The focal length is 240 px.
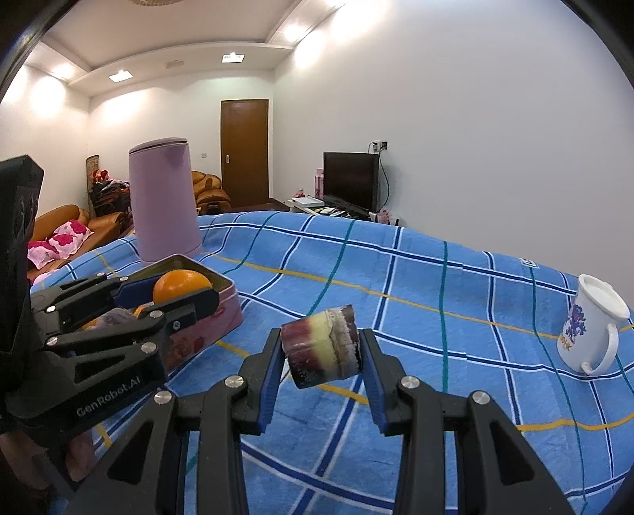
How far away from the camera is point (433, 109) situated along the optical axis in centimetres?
116.0

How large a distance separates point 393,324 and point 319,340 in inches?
6.83

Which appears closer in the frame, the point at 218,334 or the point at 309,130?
the point at 218,334

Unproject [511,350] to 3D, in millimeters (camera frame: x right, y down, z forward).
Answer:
(221, 89, 205)

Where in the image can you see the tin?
(222, 293)

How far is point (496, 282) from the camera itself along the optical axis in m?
0.278

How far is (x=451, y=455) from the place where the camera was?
0.384 ft

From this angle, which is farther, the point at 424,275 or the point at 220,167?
the point at 220,167

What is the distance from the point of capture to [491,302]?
0.274 metres

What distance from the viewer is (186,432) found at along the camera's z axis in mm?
61

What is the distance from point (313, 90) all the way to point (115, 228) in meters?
3.039

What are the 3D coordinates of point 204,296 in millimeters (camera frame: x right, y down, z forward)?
(-70, 14, 135)

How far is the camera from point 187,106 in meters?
3.008

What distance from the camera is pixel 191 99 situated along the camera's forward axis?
2.989 m

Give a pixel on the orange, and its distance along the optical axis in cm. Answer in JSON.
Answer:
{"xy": [180, 285], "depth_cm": 13.5}

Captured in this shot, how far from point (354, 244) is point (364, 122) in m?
1.882

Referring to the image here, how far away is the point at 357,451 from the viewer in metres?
0.131

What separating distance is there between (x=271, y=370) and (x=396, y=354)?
0.165 m

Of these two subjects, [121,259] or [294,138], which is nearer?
[121,259]
